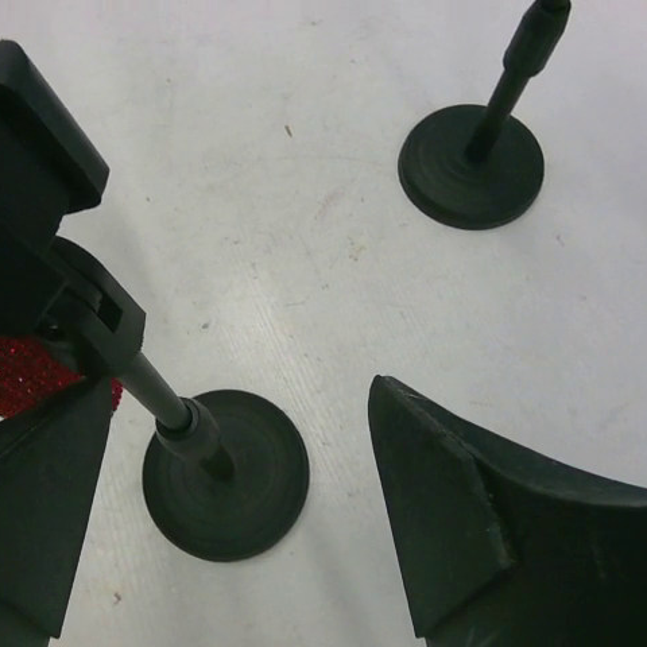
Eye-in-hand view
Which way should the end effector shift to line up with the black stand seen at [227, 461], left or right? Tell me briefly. Left!
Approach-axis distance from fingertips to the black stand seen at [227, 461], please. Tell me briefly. 64mm in the pointing direction.
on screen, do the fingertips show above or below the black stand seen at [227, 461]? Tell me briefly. The fingertips appear above the black stand seen at [227, 461] in the image.
